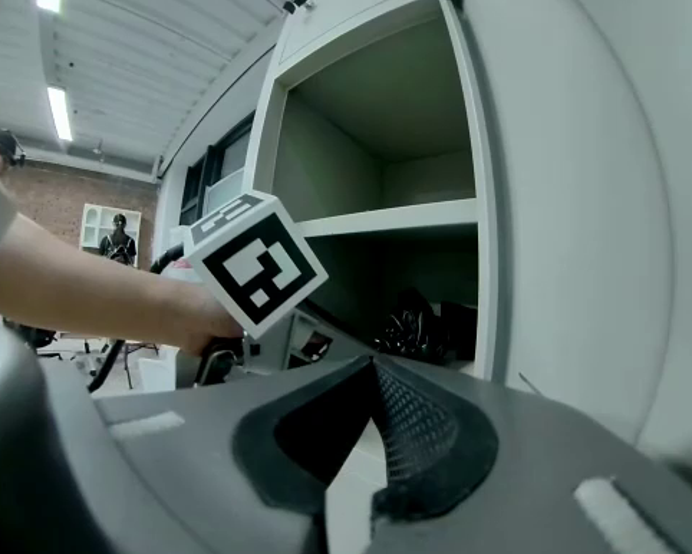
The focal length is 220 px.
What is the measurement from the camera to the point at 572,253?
0.072 meters

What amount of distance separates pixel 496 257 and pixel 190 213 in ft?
11.455

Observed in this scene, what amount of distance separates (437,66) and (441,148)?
247 millimetres

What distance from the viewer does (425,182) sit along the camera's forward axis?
1.555 ft

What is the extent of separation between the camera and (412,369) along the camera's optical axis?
9.2 centimetres

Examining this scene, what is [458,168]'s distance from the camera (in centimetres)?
42.0

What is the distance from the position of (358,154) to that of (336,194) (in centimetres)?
12.9

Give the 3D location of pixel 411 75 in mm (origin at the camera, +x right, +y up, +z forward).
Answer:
(83, 272, 211)

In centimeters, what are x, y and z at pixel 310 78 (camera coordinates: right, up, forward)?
(-5.7, 27.0, 22.7)

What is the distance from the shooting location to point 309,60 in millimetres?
199

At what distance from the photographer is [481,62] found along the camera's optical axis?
8.5 centimetres

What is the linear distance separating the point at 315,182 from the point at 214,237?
9.71 inches

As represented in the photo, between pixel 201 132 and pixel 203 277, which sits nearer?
pixel 203 277

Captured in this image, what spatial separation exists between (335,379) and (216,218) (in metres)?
0.142

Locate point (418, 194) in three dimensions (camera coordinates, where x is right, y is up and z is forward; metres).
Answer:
(0.177, 0.202, 0.487)

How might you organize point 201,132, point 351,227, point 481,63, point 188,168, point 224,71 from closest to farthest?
point 481,63
point 351,227
point 224,71
point 201,132
point 188,168

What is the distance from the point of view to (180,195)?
284.6cm

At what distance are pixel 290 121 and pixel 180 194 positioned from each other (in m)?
3.730

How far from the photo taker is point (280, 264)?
0.149 m

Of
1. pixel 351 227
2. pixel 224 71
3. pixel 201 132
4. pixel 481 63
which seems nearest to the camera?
pixel 481 63

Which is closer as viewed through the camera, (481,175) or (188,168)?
(481,175)

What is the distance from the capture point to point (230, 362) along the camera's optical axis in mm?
179

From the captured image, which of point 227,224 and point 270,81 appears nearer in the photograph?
point 227,224
